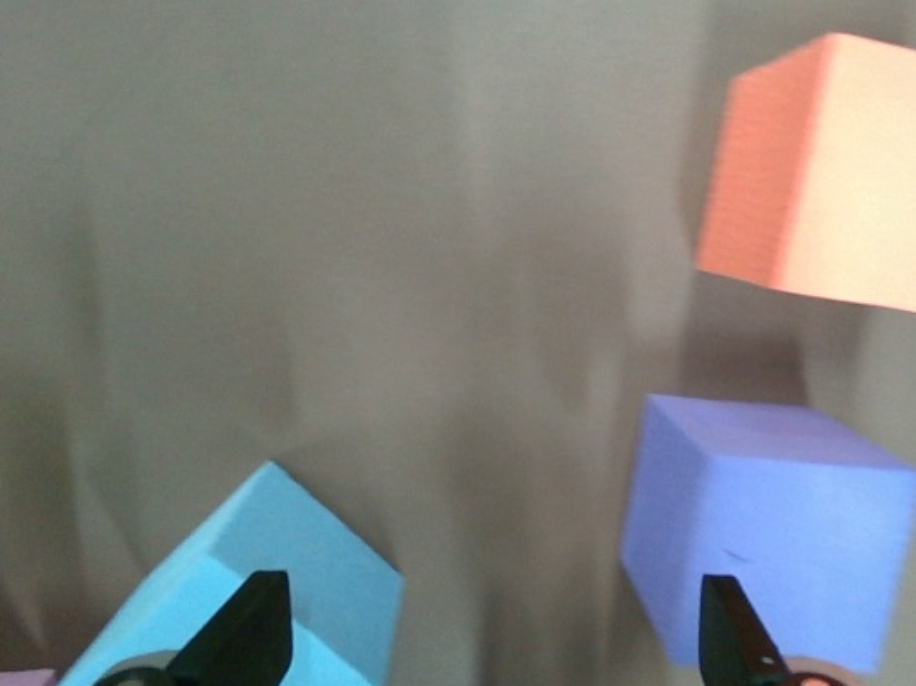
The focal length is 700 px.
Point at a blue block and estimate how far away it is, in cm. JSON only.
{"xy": [272, 527], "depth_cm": 19.1}
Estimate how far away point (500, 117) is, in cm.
20.9
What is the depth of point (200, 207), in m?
0.205
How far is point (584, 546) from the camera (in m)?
0.241
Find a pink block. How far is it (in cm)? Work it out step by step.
Pixel: (882, 173)
Opposite edges: (855, 300), (910, 49)
Size in pixels = √((910 - 855)² + (300 - 49)²) = 257 px
Real size ≈ 5.9 cm
Distance from the camera = focal length × real size / size in pixels = 700 × 5.9 / 257 = 16.1 cm
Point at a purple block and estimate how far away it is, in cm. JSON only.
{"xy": [762, 494], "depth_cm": 17.7}
